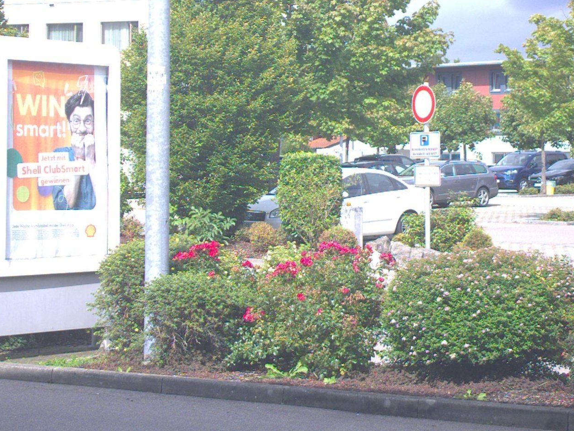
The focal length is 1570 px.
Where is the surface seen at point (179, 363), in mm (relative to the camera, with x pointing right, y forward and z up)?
(-800, 11717, -1088)

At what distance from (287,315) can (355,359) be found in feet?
3.78

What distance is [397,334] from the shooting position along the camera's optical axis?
10774 mm

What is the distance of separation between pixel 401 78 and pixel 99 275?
64.1ft

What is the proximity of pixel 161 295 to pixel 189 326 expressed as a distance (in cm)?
32

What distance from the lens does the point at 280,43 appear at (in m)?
26.6

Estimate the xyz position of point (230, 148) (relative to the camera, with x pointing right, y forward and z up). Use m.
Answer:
(-0.94, 26.46, 1.12)

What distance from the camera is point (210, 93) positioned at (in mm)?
26474

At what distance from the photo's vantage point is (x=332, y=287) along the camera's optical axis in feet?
36.6

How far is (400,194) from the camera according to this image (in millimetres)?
30043

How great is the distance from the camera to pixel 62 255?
44.1ft

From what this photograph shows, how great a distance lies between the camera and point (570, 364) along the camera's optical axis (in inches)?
413

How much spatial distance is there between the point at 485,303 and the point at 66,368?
3.69 meters

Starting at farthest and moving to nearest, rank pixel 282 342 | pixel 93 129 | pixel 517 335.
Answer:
pixel 93 129 → pixel 282 342 → pixel 517 335

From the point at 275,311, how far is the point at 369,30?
19.9 m

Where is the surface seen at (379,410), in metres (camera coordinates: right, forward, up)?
(0.59, 10.03, -1.23)

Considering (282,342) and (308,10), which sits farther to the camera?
(308,10)

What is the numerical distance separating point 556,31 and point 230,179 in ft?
53.2

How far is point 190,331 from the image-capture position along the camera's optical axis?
38.1 ft

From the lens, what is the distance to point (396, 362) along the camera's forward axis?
10877 mm

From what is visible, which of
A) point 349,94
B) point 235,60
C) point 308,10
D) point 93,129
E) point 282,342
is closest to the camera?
point 282,342

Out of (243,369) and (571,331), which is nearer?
(571,331)

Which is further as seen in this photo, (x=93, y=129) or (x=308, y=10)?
(x=308, y=10)
